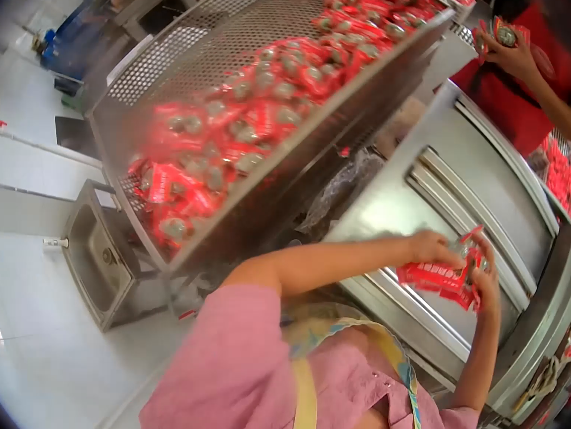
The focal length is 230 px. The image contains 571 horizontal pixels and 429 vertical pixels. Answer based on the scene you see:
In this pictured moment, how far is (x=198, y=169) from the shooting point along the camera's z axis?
45.1 cm

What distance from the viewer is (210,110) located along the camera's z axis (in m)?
0.463

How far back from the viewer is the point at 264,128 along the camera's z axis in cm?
44.2

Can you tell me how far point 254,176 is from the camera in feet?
1.242

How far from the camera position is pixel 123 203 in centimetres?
42.0

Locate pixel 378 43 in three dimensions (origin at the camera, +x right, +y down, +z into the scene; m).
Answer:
(0.228, -0.417, 0.410)

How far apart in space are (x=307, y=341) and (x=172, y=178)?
42.1cm

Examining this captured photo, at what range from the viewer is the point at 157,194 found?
44.4cm

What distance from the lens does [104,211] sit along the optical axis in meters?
0.726

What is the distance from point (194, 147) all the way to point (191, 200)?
127 mm

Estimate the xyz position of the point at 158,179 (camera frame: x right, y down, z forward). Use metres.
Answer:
(-0.282, -0.075, 0.445)

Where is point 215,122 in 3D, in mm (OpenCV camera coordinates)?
(-154, -201, 457)

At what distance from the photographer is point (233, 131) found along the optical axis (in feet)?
1.528

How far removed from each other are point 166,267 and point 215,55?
0.671m

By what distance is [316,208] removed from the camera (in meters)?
1.257
